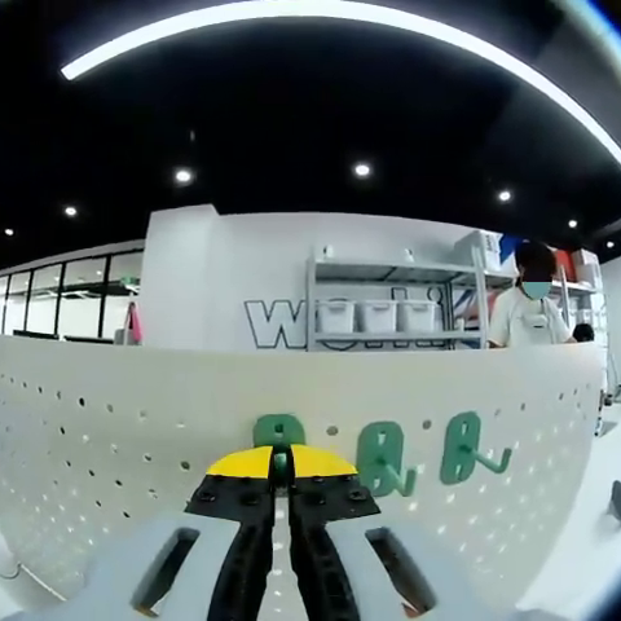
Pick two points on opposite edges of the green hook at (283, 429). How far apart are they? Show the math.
Actual size ≈ 2.4 cm
Edges: (252, 429), (303, 429)
Size in pixels = 303 - 252 = 51 px
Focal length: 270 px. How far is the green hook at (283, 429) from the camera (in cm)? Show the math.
Depth = focal length · actual size / size in pixels = 270 · 2.4 / 51 = 12.7 cm
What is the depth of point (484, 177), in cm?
209.9
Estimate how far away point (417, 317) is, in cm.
190.4
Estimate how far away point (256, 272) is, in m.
2.575
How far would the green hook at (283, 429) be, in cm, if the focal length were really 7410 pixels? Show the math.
Depth = focal length · actual size / size in pixels = 7410 · 2.4 / 51 = 348.7 cm
